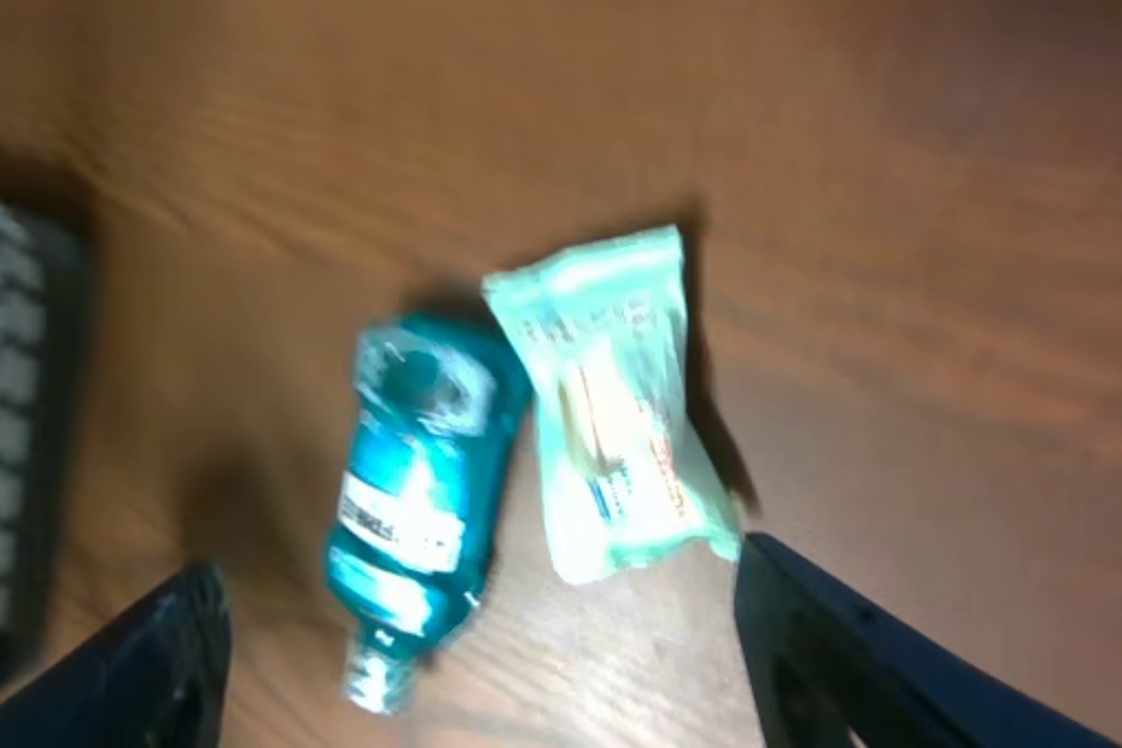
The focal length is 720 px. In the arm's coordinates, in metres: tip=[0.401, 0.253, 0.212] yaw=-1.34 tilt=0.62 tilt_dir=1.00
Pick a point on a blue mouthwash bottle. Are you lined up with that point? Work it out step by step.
Blue mouthwash bottle: pixel (441, 380)
Where the gripper would land if it went straight down: (695, 441)
Gap right in the image ≈ -0.099 m
Gap up in the image ≈ 0.021 m
Image right, in the arm's axes = (cos(yaw), sin(yaw)) = (cos(-1.34), sin(-1.34)) = (0.229, -0.973)
Image up, in the arm's axes = (-sin(yaw), cos(yaw)) = (0.973, 0.229)
Move = gap right × image right + gap up × image up = -0.099 × (0.229, -0.973) + 0.021 × (0.973, 0.229) = (-0.002, 0.101) m
Goal = tip + move = (0.401, 0.253) + (-0.002, 0.101) = (0.399, 0.354) m
Length of the move = √((-0.002)² + 0.101²) = 0.101 m
Lined up (within 0.02 m)? 0.101 ≥ 0.02, so no
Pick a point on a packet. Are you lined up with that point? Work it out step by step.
Packet: pixel (589, 307)
Where the gripper would land if it went straight down: (695, 441)
Gap right in the image ≈ -0.040 m
Gap up in the image ≈ 0.050 m
Image right, in the arm's axes = (cos(yaw), sin(yaw)) = (cos(-1.34), sin(-1.34)) = (0.229, -0.973)
Image up, in the arm's axes = (-sin(yaw), cos(yaw)) = (0.973, 0.229)
Move = gap right × image right + gap up × image up = -0.040 × (0.229, -0.973) + 0.050 × (0.973, 0.229) = (0.039, 0.050) m
Goal = tip + move = (0.401, 0.253) + (0.039, 0.050) = (0.440, 0.303) m
Length of the move = √(0.039² + 0.050²) = 0.063 m
Lined up (within 0.02 m)? 0.063 ≥ 0.02, so no
